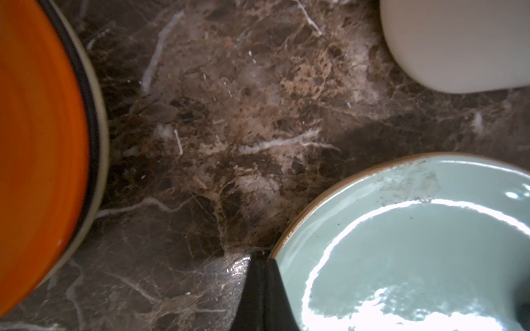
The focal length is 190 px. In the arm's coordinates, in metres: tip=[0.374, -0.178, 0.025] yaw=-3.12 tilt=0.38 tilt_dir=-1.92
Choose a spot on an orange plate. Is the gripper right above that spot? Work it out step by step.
Orange plate: pixel (43, 120)
Spot straight below the gripper: (256, 251)
Offset right in the image ≈ -0.081 m
Offset up in the image ≈ 0.070 m
Image right, in the arm's axes = (cos(yaw), sin(yaw)) = (cos(-3.12), sin(-3.12)) = (-1.000, -0.022)
Image up, in the arm's axes = (-sin(yaw), cos(yaw)) = (0.022, -1.000)
Move = offset right * image right + offset up * image up = -0.081 * (-1.000, -0.022) + 0.070 * (0.022, -1.000) = (0.083, -0.068) m
New position = tip + move = (0.374, -0.178) + (0.083, -0.068) = (0.457, -0.246) m
Distance to move = sqrt(0.083^2 + (-0.068)^2) = 0.107 m
Lined up (within 0.02 m)? 0.107 >= 0.02, so no
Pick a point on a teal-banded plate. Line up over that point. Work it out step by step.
Teal-banded plate: pixel (405, 252)
Spot straight below the gripper: (256, 251)
Offset right in the image ≈ 0.089 m
Offset up in the image ≈ 0.000 m
Image right, in the arm's axes = (cos(yaw), sin(yaw)) = (cos(-3.12), sin(-3.12)) = (-1.000, -0.022)
Image up, in the arm's axes = (-sin(yaw), cos(yaw)) = (0.022, -1.000)
Move = offset right * image right + offset up * image up = 0.089 * (-1.000, -0.022) + 0.000 * (0.022, -1.000) = (-0.089, -0.002) m
New position = tip + move = (0.374, -0.178) + (-0.089, -0.002) = (0.285, -0.180) m
Distance to move = sqrt((-0.089)^2 + (-0.002)^2) = 0.089 m
Lined up already (within 0.02 m)? 0.089 >= 0.02, so no
